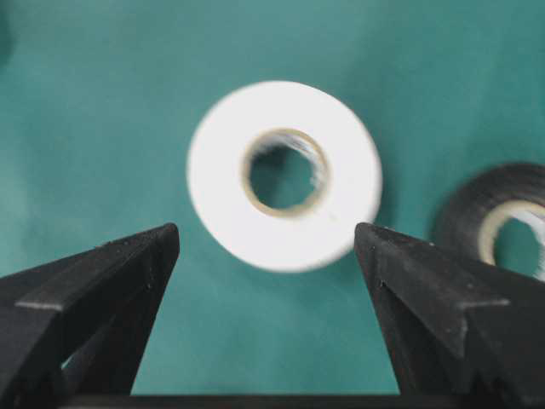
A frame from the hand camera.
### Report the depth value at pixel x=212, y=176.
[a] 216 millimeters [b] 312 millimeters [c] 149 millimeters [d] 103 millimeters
a

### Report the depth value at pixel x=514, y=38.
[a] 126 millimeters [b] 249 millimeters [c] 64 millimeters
b

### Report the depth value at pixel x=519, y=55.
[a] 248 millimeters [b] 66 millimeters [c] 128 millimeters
a

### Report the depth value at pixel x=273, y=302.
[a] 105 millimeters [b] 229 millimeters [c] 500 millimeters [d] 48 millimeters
b

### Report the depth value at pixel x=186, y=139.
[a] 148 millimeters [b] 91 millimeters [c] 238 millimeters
c

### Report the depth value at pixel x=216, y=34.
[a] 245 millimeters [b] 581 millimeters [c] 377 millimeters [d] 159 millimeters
a

